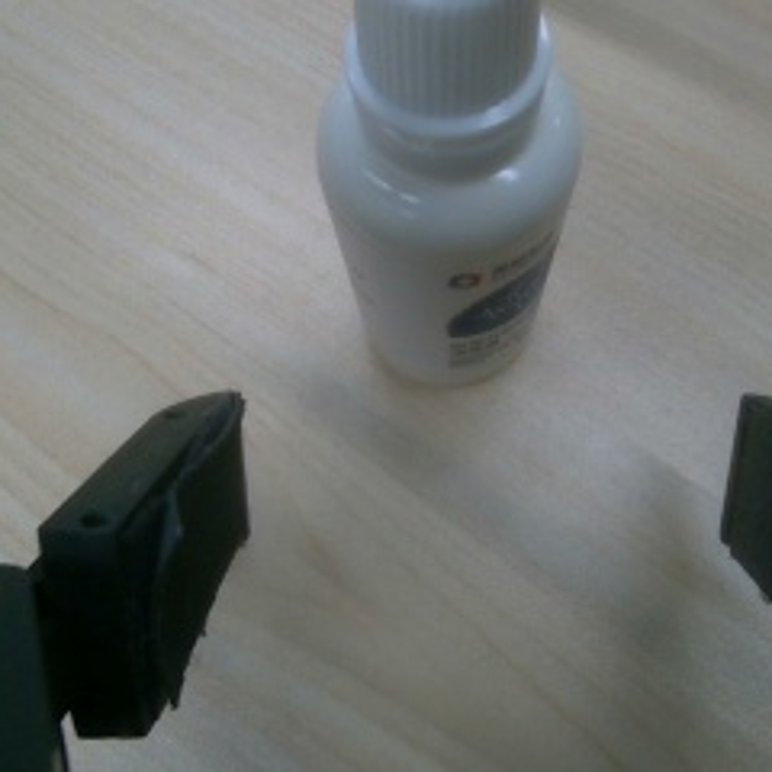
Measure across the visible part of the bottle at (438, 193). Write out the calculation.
True size ≈ 2.7 cm
Endpoints: (326, 193), (570, 193)
Size in the image = 570 - 326 = 244 px
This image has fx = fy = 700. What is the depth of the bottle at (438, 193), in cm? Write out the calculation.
Distance = focal length × true size / size in the image = 700 × 2.7 / 244 = 7.7 cm
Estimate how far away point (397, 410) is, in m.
0.122
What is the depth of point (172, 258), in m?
0.131
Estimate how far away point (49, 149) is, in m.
0.139
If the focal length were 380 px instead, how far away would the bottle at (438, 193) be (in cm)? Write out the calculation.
Distance = focal length × true size / size in the image = 380 × 2.7 / 244 = 4.2 cm
